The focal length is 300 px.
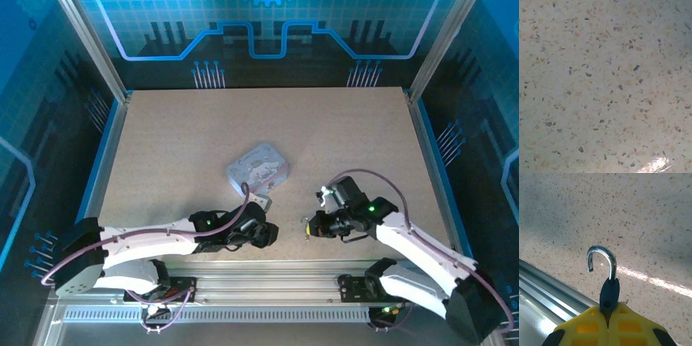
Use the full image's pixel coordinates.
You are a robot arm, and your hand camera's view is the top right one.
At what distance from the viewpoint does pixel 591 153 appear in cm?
18.2

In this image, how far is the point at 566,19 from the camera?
0.619ft

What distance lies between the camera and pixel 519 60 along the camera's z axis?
175mm

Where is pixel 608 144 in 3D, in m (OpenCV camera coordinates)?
(0.002, 0.036, 0.187)

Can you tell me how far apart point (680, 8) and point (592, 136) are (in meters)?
0.114

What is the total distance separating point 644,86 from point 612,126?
0.116ft

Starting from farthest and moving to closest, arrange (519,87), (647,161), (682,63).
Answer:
(682,63) → (647,161) → (519,87)

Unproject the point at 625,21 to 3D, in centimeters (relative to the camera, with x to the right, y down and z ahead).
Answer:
(1.4, -4.4, 20.4)

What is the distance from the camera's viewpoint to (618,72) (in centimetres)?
19.7

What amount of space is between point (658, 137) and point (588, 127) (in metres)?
0.049

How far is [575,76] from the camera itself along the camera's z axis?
186 millimetres

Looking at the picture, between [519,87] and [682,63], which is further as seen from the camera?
[682,63]

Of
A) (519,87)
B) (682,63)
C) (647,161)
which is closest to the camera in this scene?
(519,87)

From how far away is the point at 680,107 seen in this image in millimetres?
209

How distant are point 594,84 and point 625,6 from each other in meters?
0.059

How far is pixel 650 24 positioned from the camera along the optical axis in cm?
21.0

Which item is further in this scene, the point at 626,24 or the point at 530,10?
the point at 626,24

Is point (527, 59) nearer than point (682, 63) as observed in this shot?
Yes

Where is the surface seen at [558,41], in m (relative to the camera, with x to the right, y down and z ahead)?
(-0.029, -0.028, 0.185)

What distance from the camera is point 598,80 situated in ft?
0.625

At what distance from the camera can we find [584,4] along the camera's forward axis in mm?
194

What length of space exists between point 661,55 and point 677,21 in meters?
0.030

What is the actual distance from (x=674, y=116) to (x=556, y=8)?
0.106 meters
